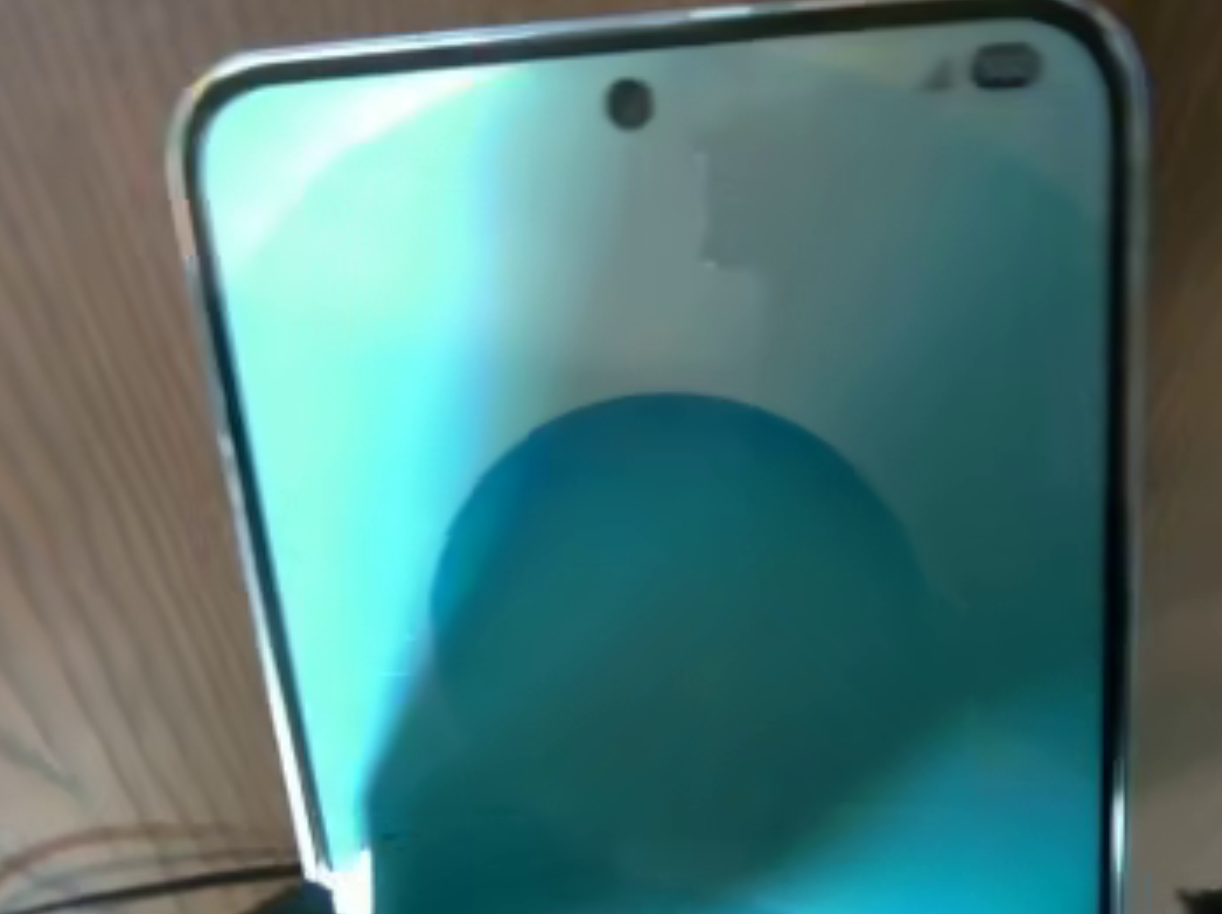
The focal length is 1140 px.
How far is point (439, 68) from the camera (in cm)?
7.7
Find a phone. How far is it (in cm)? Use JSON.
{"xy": [670, 281], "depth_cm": 7.9}
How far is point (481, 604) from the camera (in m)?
0.087
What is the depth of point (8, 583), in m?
0.248
